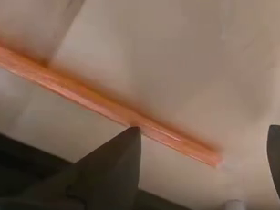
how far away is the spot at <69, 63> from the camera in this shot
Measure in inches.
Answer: 4.0
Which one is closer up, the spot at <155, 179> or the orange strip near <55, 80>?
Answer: orange strip near <55, 80>
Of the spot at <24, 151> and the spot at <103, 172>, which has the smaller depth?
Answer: spot at <103, 172>
